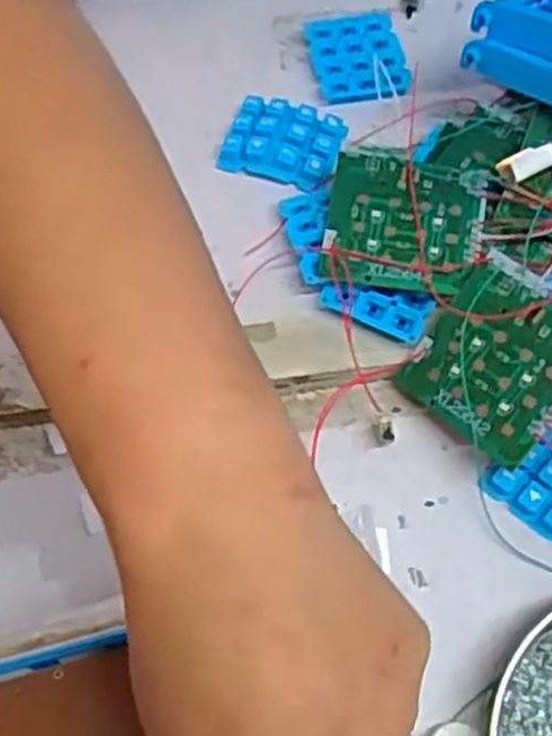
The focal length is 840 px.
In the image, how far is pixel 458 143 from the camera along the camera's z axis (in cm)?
42.1

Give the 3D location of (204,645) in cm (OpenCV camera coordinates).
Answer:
(-1.8, 7.0, 20.8)

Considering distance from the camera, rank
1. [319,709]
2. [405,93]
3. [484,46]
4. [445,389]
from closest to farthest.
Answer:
[319,709]
[445,389]
[484,46]
[405,93]

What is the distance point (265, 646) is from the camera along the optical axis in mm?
208

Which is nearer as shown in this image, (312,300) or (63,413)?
(63,413)

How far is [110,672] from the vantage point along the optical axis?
0.291 m

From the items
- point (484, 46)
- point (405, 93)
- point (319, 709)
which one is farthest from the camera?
point (405, 93)

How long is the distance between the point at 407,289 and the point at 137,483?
21.8 centimetres

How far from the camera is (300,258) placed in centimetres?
40.4

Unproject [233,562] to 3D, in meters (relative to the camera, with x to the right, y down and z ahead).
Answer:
(-0.011, 0.049, 0.209)

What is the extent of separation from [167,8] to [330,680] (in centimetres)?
41.7

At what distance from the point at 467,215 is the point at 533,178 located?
0.034 metres

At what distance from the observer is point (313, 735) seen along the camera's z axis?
0.208 m

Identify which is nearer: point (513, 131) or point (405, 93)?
point (513, 131)

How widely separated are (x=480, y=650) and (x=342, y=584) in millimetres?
153

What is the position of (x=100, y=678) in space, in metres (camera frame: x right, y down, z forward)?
(-0.061, 0.109, 0.290)

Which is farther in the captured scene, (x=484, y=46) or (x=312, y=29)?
(x=312, y=29)

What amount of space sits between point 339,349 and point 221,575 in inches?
7.90

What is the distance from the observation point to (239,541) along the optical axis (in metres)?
0.210

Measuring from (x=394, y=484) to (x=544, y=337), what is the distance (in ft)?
0.301

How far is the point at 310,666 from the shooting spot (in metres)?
0.211

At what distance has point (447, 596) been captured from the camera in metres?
0.356

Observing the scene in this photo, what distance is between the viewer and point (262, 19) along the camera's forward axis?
0.511 meters
